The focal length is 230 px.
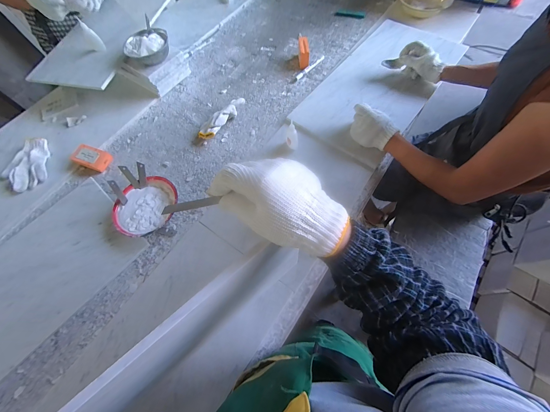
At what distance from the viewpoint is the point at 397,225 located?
715 millimetres

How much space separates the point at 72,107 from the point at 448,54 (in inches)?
50.40

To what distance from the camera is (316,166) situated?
0.639 metres

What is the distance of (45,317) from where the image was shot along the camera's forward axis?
1.752 ft

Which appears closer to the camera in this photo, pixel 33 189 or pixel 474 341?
pixel 474 341

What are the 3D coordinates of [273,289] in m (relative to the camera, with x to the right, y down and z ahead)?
(-0.004, 0.189, 0.520)

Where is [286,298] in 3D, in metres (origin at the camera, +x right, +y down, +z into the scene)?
(0.026, 0.207, 0.517)

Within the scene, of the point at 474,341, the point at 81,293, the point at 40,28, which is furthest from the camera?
the point at 40,28

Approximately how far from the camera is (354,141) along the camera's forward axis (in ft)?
2.149

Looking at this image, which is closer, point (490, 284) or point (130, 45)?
point (130, 45)

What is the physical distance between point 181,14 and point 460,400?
1.339 metres

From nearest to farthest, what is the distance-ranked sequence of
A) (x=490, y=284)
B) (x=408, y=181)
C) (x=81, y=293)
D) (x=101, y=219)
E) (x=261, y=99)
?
1. (x=81, y=293)
2. (x=101, y=219)
3. (x=408, y=181)
4. (x=261, y=99)
5. (x=490, y=284)

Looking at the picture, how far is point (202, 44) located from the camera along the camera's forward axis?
90.7cm

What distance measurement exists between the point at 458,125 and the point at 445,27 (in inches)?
18.31

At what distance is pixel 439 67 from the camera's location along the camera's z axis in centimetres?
65.0

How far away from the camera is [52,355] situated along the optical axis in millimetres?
507

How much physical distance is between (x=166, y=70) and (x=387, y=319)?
90.1cm

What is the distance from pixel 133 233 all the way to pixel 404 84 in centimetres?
88.2

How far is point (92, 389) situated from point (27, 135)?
0.937 m

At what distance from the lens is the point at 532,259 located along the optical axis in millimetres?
907

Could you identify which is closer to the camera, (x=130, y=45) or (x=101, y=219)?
(x=101, y=219)

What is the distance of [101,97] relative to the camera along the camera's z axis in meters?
0.801

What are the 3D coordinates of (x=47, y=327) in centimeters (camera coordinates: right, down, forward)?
(-51.6, 27.6, 52.5)
